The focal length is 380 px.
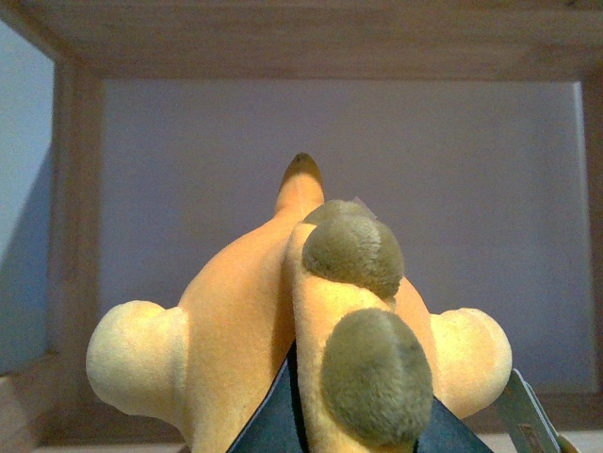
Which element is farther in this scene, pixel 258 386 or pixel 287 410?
pixel 258 386

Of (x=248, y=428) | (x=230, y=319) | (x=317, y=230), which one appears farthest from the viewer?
(x=230, y=319)

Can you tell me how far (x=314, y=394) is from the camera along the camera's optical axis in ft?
0.211

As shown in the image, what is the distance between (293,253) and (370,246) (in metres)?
0.022

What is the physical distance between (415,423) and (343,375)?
0.013 m

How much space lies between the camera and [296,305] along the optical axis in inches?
3.19

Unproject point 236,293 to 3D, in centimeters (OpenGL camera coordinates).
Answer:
(-2.1, -2.0, -12.1)

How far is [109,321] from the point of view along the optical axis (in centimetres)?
14.7

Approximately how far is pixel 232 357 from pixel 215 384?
0.035 feet

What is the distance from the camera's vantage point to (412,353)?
62mm

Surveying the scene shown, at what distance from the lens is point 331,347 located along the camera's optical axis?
67 mm

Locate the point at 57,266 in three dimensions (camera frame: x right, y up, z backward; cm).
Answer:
(-25.7, -3.8, -39.1)

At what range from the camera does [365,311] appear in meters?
0.071

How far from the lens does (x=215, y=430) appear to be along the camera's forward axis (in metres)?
0.109

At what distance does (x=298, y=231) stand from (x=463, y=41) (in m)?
0.376

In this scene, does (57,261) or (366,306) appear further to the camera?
(57,261)

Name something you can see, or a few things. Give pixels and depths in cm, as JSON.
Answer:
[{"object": "plush animal", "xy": [236, 321], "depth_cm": 11.6}]

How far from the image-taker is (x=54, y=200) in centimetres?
38.8
